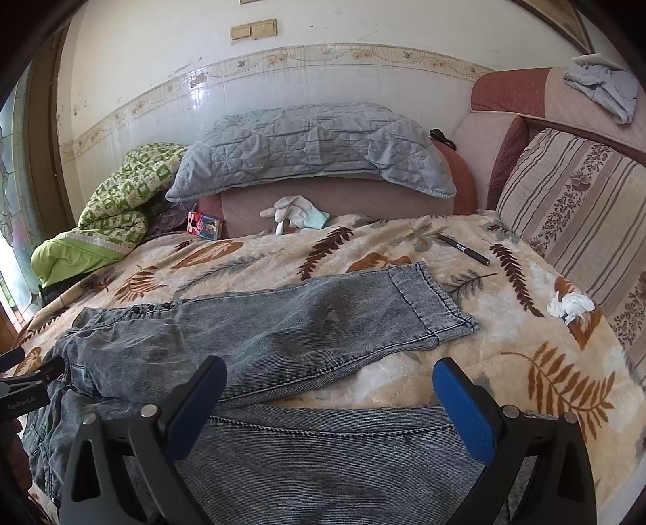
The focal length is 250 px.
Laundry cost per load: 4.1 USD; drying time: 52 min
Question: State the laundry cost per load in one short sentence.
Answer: The laundry cost per load is 4.1 USD.

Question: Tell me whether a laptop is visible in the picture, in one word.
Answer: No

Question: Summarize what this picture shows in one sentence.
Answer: Two black grippers, one with a blue pad in clear view, reach toward gray denim pants spread on a leaf-patterned cover, with pillows and cushions behind.

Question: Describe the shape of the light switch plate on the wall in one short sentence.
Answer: The light switch plate is rectangular.

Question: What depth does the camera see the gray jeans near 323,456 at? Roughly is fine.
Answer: 16 cm

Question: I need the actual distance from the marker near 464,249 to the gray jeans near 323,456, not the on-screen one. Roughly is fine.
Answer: 42 cm

